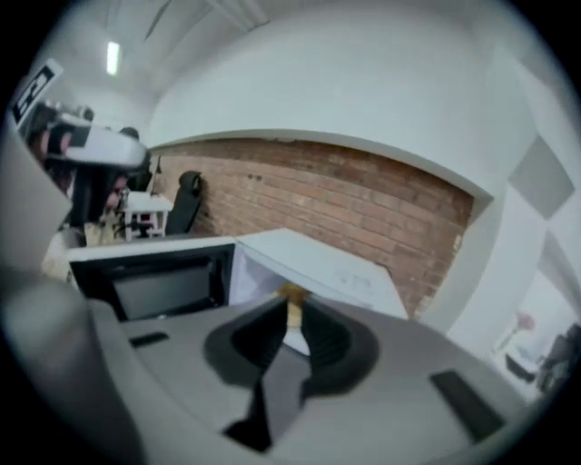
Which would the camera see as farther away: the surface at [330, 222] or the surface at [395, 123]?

The surface at [330, 222] is the farther one.

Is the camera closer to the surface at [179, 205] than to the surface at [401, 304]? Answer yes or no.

no

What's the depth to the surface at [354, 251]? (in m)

That's 0.564 meters.

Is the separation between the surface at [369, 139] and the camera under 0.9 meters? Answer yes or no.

yes

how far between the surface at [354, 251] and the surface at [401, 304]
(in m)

Around 0.346 meters, point to point.

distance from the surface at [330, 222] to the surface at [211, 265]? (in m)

approx 0.489 meters

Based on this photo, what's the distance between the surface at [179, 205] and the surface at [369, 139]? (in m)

Estimated: 1.328 meters.

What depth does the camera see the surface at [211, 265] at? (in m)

0.300 meters.

